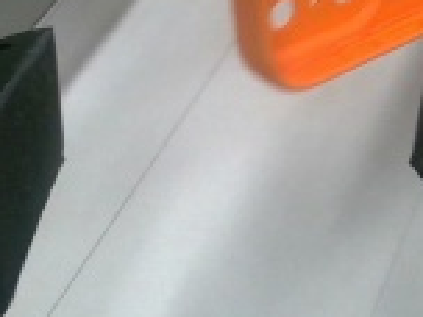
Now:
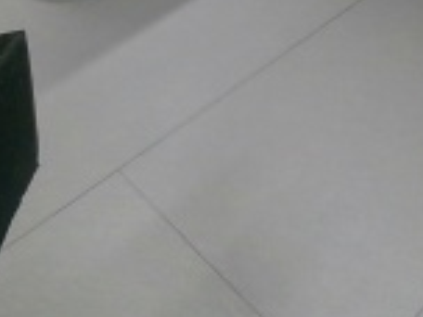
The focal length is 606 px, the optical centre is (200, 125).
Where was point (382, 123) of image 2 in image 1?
out of view
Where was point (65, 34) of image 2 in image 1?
out of view
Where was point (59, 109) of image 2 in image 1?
out of view
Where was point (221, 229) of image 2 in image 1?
out of view
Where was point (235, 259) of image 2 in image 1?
out of view
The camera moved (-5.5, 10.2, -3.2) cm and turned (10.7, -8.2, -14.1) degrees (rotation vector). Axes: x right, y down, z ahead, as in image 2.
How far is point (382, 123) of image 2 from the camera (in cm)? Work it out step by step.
Same point in image 1: out of view, so can't triangulate
Depth: about 21.3 cm
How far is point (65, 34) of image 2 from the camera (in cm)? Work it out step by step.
Same point in image 1: out of view, so can't triangulate
Depth: about 22.3 cm
